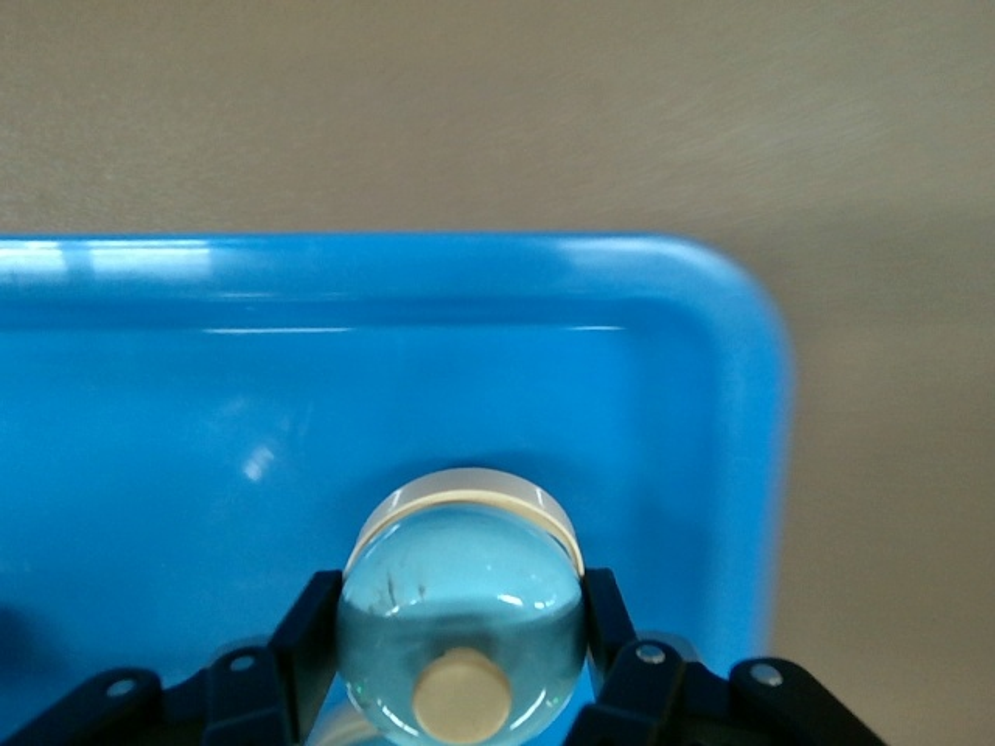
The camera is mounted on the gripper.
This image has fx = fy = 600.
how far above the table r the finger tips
1.6 cm
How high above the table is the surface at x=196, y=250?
3.4 cm
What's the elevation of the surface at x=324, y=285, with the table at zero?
3.3 cm
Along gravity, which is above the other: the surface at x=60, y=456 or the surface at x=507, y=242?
the surface at x=507, y=242
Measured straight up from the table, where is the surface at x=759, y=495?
3.1 cm
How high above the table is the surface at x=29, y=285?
3.4 cm
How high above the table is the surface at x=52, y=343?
0.0 cm
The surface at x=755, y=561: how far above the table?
3.1 cm
